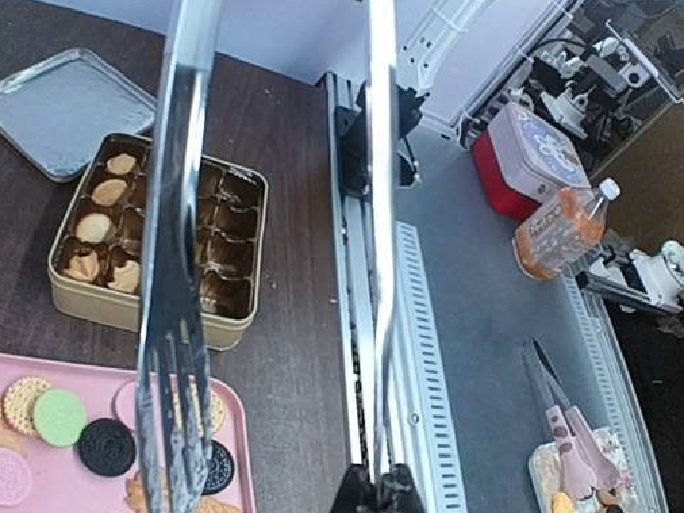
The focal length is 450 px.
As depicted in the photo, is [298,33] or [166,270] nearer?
[166,270]

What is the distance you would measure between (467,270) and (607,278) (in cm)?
40.3

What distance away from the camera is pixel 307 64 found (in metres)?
0.741

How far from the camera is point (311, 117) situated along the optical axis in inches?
26.82

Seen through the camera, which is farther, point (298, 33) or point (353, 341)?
point (298, 33)

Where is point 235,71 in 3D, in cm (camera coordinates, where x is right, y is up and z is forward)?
(-16.9, 28.8, 66.2)

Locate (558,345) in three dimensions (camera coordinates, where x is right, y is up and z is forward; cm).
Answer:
(33.2, -13.9, 63.8)

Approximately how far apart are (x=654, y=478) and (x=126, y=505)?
29.72 inches

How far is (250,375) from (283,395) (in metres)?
0.035

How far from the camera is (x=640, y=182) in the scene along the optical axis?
2465mm

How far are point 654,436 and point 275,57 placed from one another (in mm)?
950

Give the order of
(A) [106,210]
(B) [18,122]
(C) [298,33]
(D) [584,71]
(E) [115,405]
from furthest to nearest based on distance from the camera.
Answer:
(D) [584,71], (C) [298,33], (B) [18,122], (A) [106,210], (E) [115,405]

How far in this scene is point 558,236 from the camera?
636mm

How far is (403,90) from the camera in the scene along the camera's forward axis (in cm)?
54.2

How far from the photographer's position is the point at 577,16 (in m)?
0.658

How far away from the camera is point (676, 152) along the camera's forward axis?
7.353ft

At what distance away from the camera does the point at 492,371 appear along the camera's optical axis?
0.543 meters

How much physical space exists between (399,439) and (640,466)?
46.4 cm

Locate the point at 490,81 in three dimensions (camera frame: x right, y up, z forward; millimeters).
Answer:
(284, 339, 808)

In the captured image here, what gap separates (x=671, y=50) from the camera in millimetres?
2251

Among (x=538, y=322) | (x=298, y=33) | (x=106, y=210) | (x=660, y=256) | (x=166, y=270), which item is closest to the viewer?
(x=166, y=270)

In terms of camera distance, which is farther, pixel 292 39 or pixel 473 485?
pixel 292 39

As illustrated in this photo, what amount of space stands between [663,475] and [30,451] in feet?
2.881
